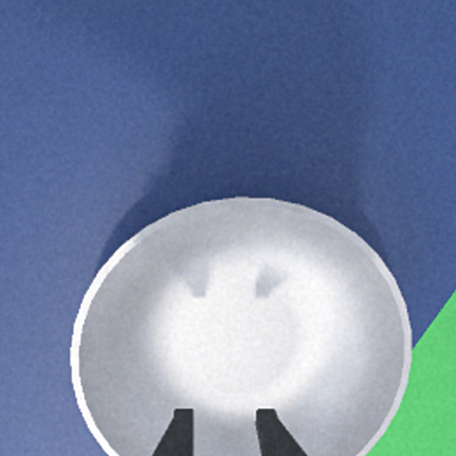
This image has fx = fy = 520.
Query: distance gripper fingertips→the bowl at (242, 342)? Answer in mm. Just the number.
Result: 72
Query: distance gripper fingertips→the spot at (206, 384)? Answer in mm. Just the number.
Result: 76
